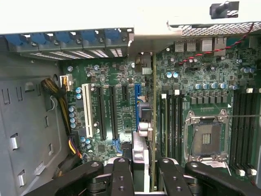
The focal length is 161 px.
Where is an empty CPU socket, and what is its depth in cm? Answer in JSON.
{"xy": [206, 138], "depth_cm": 27.8}
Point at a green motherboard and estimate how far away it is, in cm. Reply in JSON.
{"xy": [122, 73], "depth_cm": 25.8}
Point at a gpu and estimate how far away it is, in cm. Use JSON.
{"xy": [141, 152], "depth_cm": 12.3}
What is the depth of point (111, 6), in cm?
10.2
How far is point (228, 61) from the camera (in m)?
0.258
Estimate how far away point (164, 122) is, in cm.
26.9
